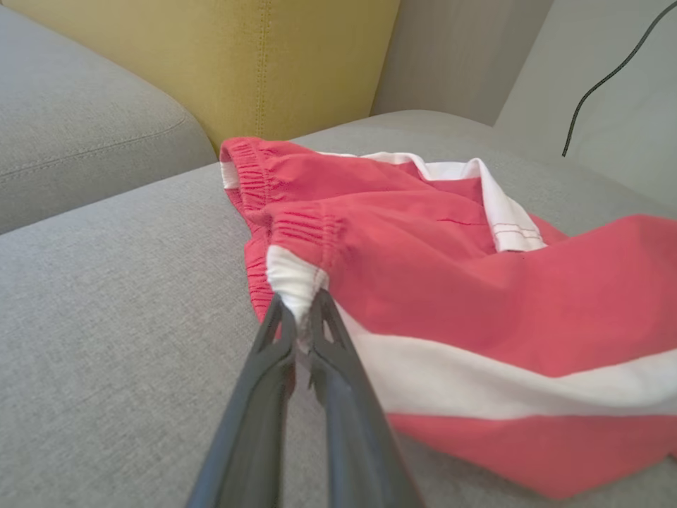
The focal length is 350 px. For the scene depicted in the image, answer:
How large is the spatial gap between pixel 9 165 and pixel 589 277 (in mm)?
449

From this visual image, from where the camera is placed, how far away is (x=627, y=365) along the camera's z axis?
12.9 cm

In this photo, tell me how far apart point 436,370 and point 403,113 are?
471 mm

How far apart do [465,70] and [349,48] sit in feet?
0.645

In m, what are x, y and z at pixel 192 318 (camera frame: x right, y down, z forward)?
(-0.070, 0.031, 0.159)

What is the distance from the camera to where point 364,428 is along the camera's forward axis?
2.44 inches

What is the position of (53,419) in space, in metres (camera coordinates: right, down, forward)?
(-0.106, 0.062, 0.113)

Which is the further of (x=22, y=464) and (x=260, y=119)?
(x=260, y=119)

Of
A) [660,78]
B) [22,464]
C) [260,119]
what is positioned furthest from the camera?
[660,78]

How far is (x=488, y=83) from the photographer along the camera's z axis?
1.977ft

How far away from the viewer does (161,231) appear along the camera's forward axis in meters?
0.207

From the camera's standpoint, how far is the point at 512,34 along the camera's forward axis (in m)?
0.571

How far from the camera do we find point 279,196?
0.196 m

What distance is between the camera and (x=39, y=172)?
0.306 metres

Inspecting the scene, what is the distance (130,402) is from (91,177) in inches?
12.45

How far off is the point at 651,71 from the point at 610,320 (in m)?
0.748

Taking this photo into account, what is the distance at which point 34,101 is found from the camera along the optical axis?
0.342m

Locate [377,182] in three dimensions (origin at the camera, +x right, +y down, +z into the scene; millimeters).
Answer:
(24, -44, 219)

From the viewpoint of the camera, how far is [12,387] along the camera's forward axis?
4.63 inches

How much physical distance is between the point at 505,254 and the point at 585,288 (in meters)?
0.032

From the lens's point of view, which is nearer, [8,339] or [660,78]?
[8,339]

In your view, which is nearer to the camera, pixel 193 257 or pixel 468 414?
pixel 468 414

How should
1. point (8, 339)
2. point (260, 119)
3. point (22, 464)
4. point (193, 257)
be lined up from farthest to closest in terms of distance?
point (260, 119) → point (193, 257) → point (8, 339) → point (22, 464)
